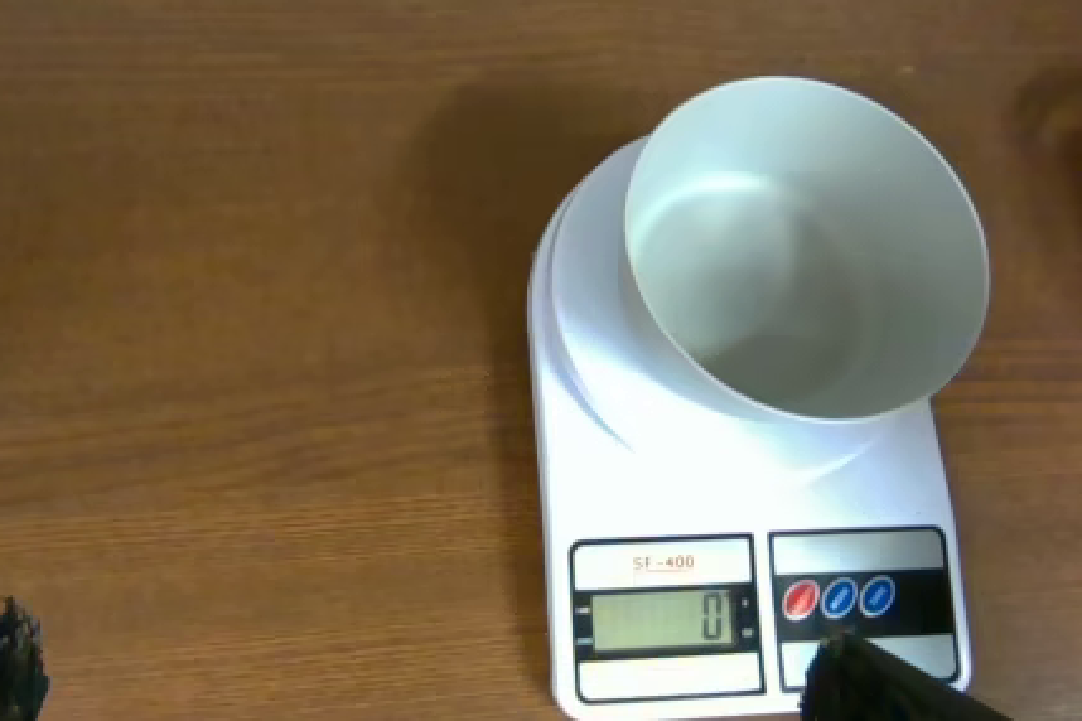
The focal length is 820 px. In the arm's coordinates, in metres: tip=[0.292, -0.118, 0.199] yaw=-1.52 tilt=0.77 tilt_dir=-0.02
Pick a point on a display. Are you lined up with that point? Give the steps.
Display: at (662, 616)
Where the gripper would land, going straight down: (392, 657)
Error right in the image ≈ 0.094 m
Error up in the image ≈ 0.015 m
Image right, in the arm's axes = (cos(yaw), sin(yaw)) = (cos(-1.52), sin(-1.52)) = (0.051, -0.999)
Image up, in the arm's axes = (-sin(yaw), cos(yaw)) = (0.999, 0.051)
Move = error right · image right + error up · image up = 0.094 · (0.051, -0.999) + 0.015 · (0.999, 0.051) = (0.020, -0.093) m
Goal = tip + move = (0.292, -0.118) + (0.020, -0.093) = (0.312, -0.211) m
Length of the move = √(0.020² + (-0.093)²) = 0.095 m
Lined up (within 0.02 m)? 0.095 ≥ 0.02, so no
